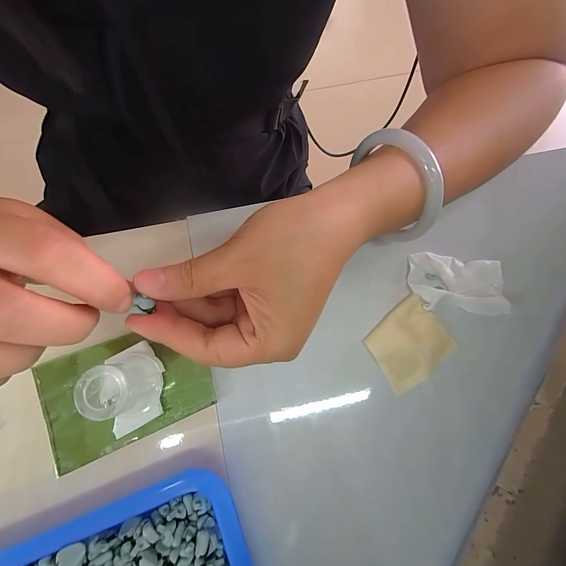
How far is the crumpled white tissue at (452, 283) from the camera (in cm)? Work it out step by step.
Opposite edges: (406, 278), (503, 289)
Real size ≈ 6.8 cm
Size in the image = √((503 - 406)² + (289 - 278)²) = 98 px
Focal length ≈ 290 px
Distance from the camera = focal length · real size / size in the image = 290 · 6.8 / 98 = 20.1 cm
